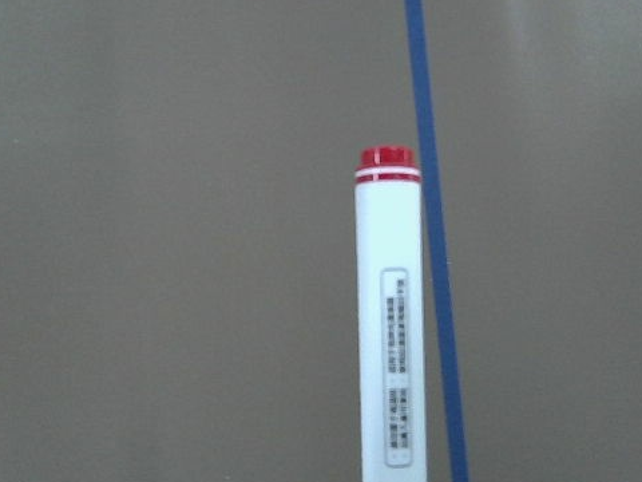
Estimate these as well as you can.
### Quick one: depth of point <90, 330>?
0.377 m

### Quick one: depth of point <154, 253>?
0.375 m

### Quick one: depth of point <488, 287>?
0.361 m

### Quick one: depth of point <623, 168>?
0.357 m

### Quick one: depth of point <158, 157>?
0.376 m

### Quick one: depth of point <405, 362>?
0.131 m

